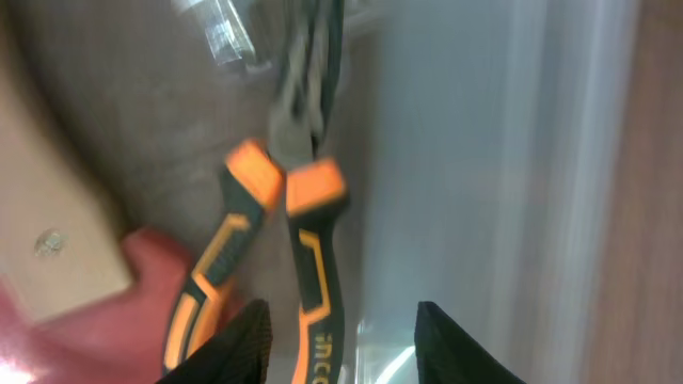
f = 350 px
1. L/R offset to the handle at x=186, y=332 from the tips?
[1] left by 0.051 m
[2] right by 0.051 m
1
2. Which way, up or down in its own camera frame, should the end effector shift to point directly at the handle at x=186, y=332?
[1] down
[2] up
1
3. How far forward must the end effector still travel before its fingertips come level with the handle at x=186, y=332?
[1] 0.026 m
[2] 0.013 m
2
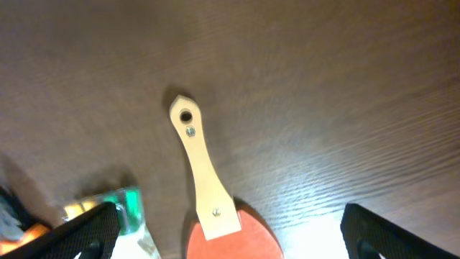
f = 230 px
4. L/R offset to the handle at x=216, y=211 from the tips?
left by 0.011 m
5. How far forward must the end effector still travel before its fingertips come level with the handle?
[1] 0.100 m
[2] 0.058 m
1
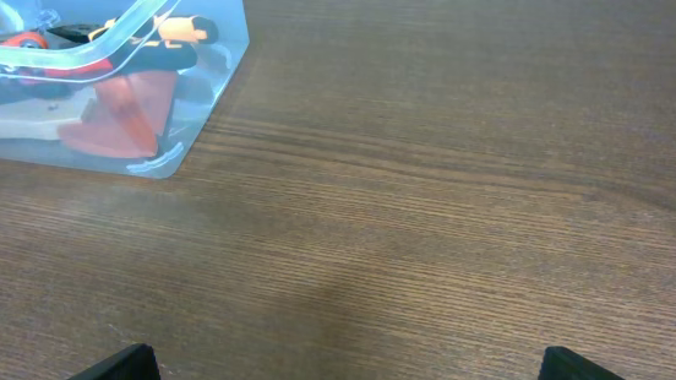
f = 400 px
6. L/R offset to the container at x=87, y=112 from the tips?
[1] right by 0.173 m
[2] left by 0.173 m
2
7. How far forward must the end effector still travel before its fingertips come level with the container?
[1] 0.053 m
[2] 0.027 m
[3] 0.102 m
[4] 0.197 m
4
